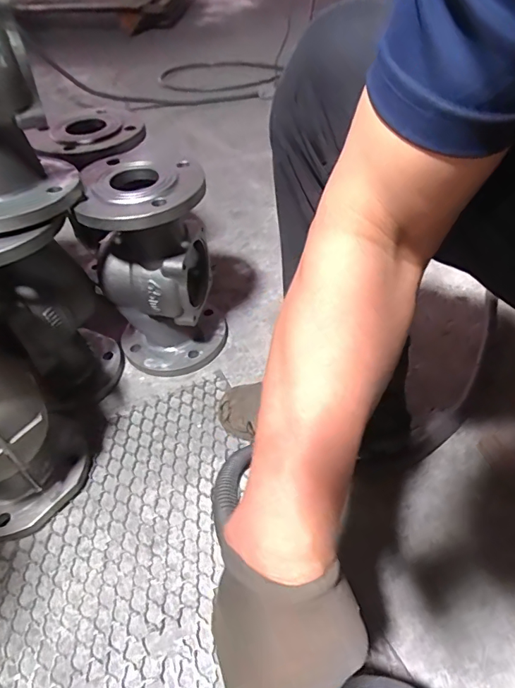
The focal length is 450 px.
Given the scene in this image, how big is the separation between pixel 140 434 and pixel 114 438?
0.038 m

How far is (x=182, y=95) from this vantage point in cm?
168.6

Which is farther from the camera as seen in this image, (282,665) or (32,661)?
(32,661)

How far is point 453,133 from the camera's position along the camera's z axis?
20.4 cm

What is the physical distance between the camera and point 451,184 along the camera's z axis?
231 mm

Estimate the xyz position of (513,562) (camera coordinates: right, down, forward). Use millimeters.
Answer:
(299, 255, 523)

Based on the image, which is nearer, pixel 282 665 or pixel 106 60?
pixel 282 665

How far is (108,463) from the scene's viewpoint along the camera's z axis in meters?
0.627

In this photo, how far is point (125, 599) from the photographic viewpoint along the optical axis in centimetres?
51.0

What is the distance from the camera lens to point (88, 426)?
0.662 meters

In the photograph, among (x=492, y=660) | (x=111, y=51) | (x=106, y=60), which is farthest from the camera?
(x=111, y=51)

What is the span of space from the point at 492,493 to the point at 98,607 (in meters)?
0.501

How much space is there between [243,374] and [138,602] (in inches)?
14.04

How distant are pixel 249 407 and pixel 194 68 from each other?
183.3 centimetres

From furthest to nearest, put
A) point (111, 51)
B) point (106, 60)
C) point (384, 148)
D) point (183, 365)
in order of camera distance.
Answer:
1. point (111, 51)
2. point (106, 60)
3. point (183, 365)
4. point (384, 148)

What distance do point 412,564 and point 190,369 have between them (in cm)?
42.1

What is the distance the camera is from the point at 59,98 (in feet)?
5.237

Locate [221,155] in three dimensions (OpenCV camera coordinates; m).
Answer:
(-0.106, -0.561, 1.338)

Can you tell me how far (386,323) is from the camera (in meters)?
0.277

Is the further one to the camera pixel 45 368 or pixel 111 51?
pixel 111 51

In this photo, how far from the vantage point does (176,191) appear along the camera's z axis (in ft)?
1.785

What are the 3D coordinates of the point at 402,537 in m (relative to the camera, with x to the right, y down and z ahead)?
(0.178, 0.237, 0.550)

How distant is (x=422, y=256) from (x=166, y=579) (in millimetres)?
458
